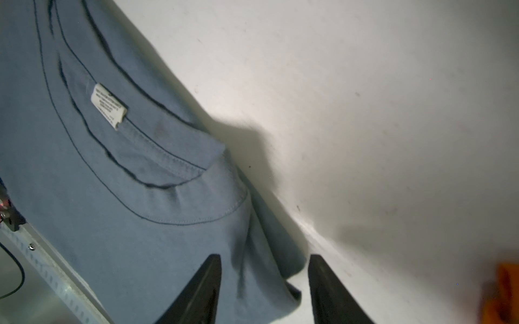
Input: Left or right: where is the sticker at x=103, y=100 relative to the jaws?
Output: left
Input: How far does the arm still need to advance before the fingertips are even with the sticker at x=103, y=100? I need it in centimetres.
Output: 6.2
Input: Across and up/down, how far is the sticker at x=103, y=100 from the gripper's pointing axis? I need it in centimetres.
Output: left by 10.7, then up by 6.7
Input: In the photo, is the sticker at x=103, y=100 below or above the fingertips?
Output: above
